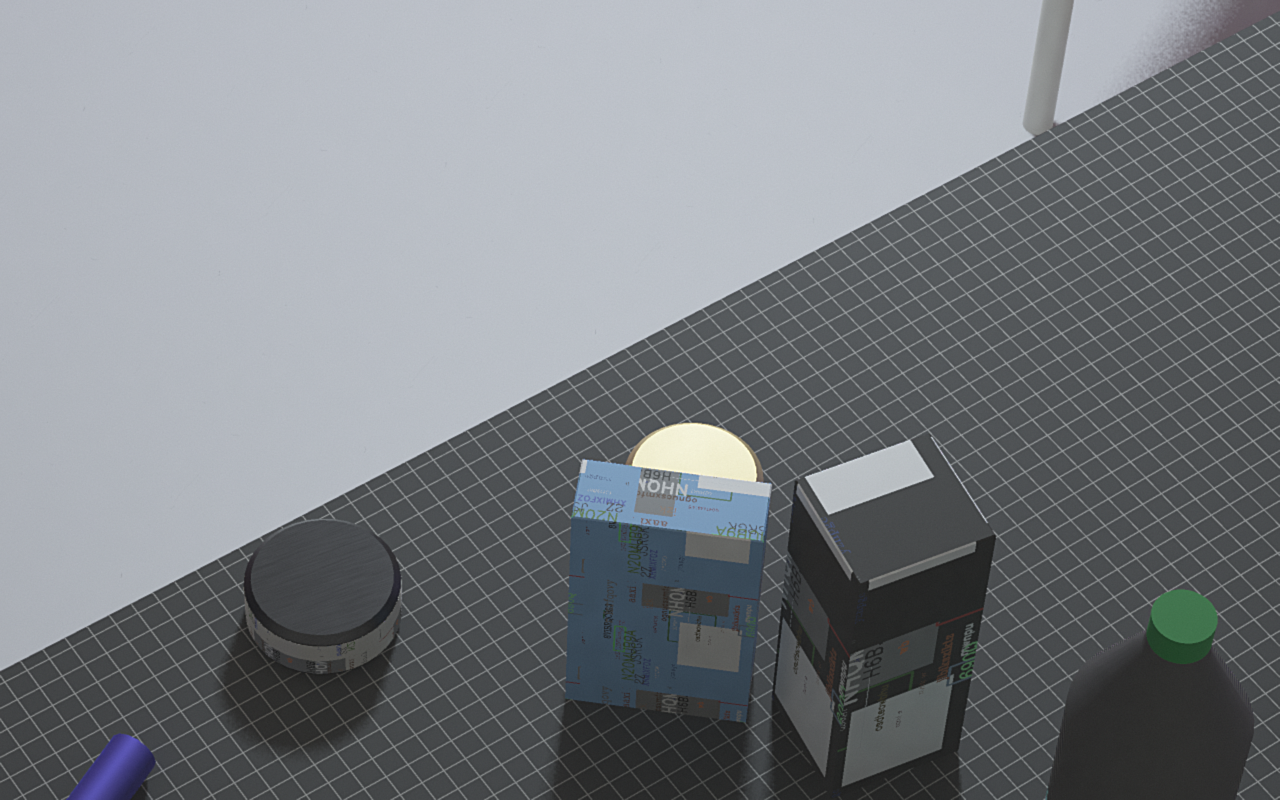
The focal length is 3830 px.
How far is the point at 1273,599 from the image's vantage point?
83.60 inches

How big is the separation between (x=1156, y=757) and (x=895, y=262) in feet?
1.89

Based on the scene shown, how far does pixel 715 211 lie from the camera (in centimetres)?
345.7

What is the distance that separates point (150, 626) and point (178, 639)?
18mm

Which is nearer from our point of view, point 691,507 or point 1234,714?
point 1234,714

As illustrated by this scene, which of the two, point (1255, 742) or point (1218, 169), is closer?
point (1255, 742)

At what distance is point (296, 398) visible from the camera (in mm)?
3304

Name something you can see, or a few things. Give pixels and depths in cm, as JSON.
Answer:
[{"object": "can", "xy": [323, 596], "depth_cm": 205.9}]

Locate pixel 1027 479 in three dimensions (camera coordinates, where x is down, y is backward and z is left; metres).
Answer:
(0.045, -2.171, -0.219)

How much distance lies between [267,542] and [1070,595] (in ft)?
1.45

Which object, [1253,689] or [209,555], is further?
[209,555]

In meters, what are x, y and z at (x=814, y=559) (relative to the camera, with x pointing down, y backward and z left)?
(0.080, -1.932, -0.088)

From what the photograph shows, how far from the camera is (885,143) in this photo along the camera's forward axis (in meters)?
3.52

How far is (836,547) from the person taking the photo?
1896mm

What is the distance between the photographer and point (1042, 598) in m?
2.12

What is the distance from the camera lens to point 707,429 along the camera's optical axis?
204.5cm

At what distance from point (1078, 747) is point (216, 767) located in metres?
0.50

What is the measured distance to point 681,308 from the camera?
11.100ft
